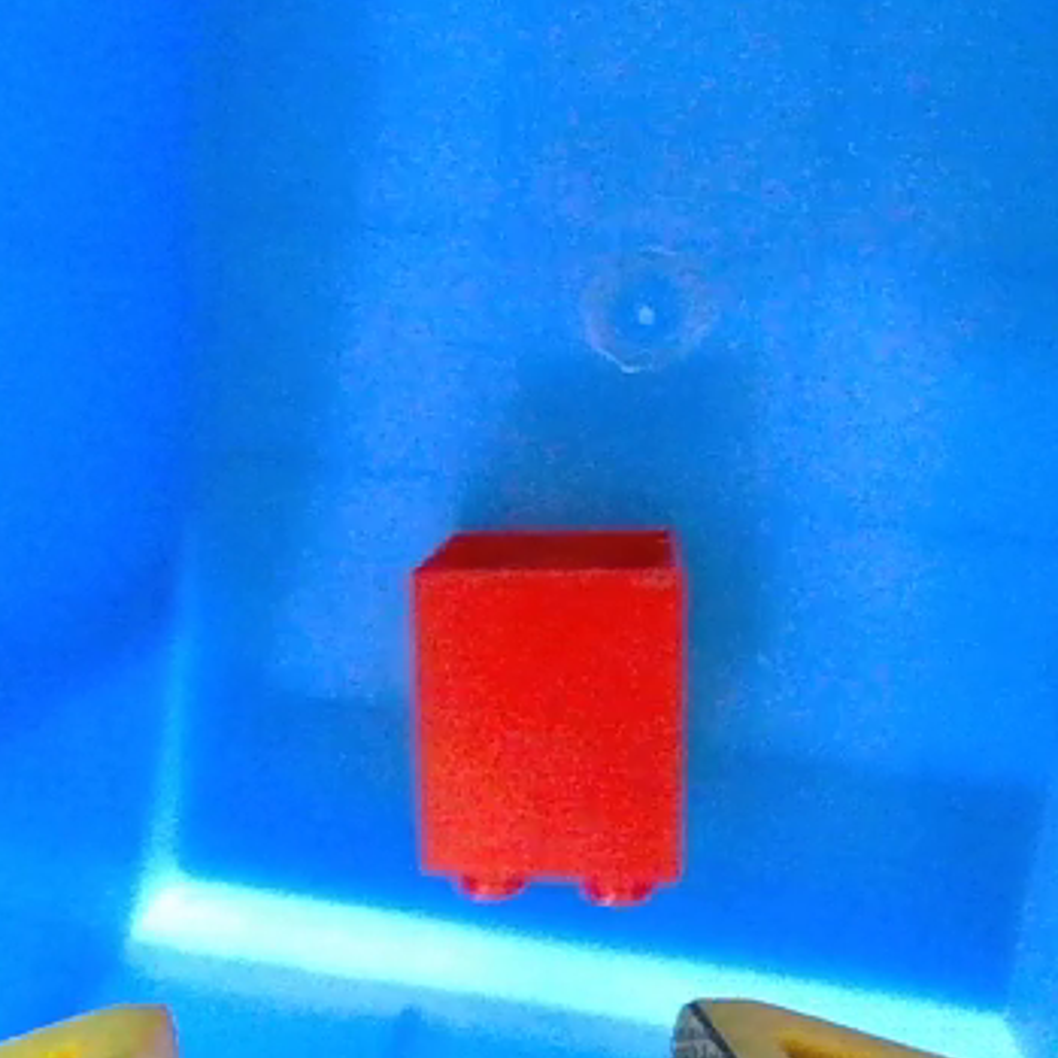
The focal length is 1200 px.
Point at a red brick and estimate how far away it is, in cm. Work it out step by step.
Position in the image: (550, 707)
Edges: (413, 716), (683, 716)
Size in the image = 683 - 413 = 270 px
Physical size ≈ 3.2 cm
Distance = focal length · physical size / size in the image = 1200 · 3.2 / 270 = 14.2 cm
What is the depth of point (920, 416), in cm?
15.7
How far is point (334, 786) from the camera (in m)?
0.18
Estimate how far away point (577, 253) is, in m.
0.16
